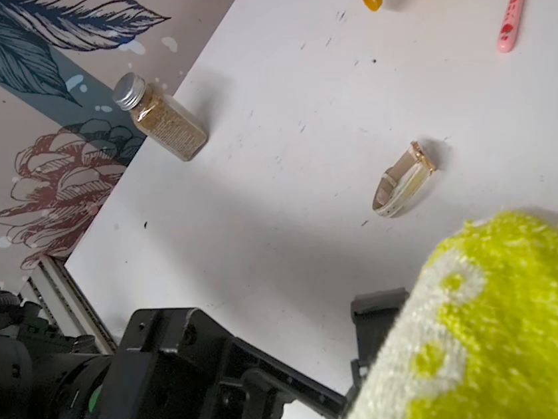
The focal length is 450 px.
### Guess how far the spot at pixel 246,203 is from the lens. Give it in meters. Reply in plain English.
Around 0.560m.

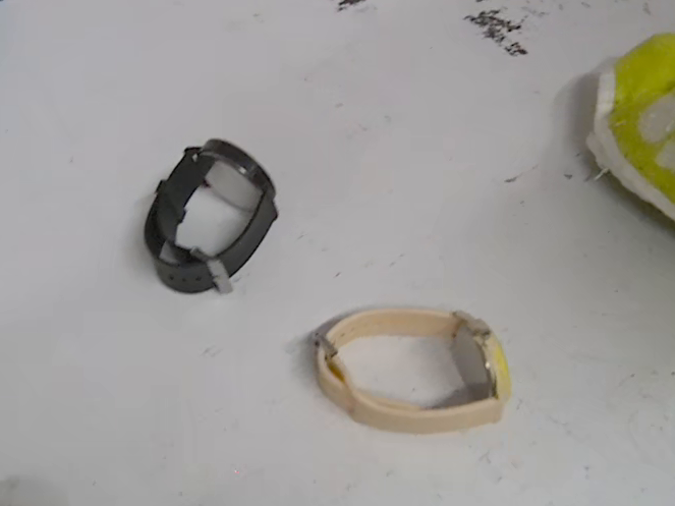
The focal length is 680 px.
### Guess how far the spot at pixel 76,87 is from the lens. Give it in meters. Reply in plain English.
Around 0.392m.

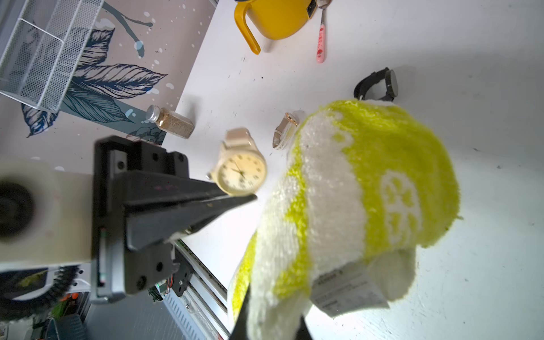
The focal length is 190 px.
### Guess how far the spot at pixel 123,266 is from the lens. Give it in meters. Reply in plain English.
Around 0.113m.

